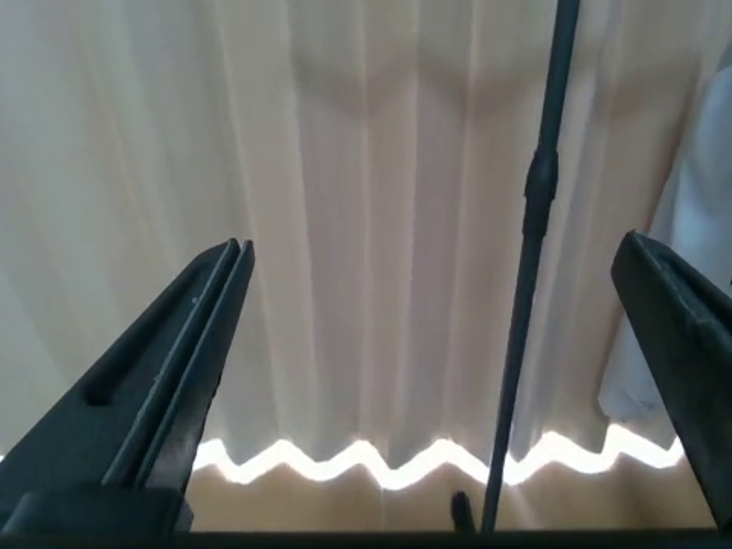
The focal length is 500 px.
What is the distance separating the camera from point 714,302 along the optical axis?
0.133 meters

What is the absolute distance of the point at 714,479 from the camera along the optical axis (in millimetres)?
121

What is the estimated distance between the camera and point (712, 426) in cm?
12.2

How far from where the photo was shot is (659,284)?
0.484 feet

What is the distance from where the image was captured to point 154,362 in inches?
5.10

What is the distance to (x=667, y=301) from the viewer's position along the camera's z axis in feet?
0.470
